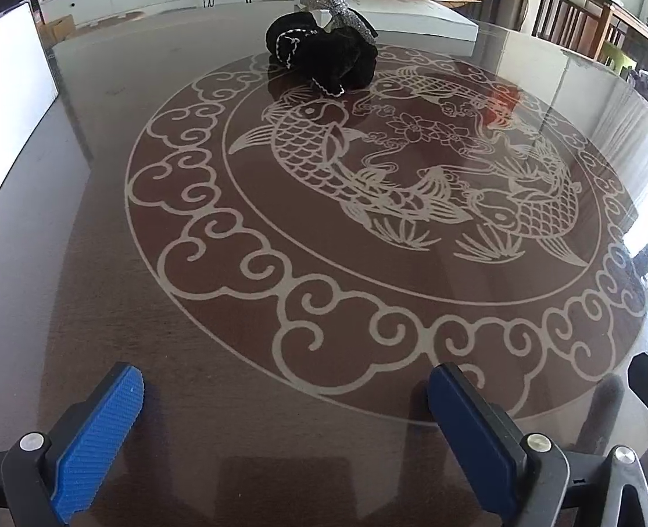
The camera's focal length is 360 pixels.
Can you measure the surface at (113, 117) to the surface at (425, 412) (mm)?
About 262 mm
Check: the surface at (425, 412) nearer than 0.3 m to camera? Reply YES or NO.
YES
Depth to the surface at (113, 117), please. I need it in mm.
About 210 mm
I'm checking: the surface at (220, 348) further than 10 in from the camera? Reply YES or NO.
NO
